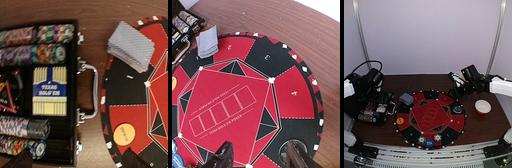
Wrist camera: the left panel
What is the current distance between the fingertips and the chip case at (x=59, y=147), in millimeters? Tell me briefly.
My estimate: 166 mm.

